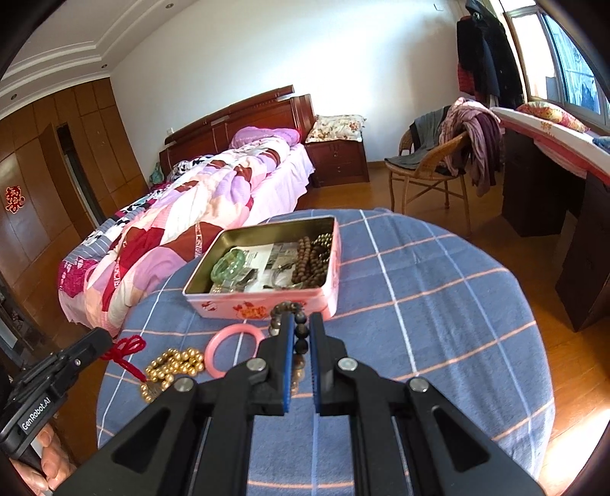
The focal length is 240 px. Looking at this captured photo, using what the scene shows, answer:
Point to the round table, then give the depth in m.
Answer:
[439, 290], 0.229 m

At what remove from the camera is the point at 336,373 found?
75mm

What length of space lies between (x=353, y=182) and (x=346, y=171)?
124 mm

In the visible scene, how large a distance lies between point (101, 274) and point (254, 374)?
3.570 feet

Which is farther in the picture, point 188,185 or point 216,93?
point 216,93

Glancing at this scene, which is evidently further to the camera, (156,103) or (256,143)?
(156,103)

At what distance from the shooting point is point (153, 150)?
258.9cm

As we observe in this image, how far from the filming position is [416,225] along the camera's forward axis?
0.327 m

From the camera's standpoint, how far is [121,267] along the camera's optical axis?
0.716 metres

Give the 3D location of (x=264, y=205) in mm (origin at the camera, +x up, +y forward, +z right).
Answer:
(277, 1156, -168)

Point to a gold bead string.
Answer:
(174, 364)

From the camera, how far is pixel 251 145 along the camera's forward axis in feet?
5.852

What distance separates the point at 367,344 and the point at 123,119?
4.107 meters

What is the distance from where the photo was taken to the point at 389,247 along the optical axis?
310mm

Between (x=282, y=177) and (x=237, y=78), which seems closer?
(x=282, y=177)

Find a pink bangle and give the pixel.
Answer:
(233, 351)

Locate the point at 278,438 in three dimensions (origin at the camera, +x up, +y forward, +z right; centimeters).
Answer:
(-15.3, 15.8, -1.7)

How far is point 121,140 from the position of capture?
2.388m

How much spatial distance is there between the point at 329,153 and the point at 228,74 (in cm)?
150.6

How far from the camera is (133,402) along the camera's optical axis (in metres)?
0.199
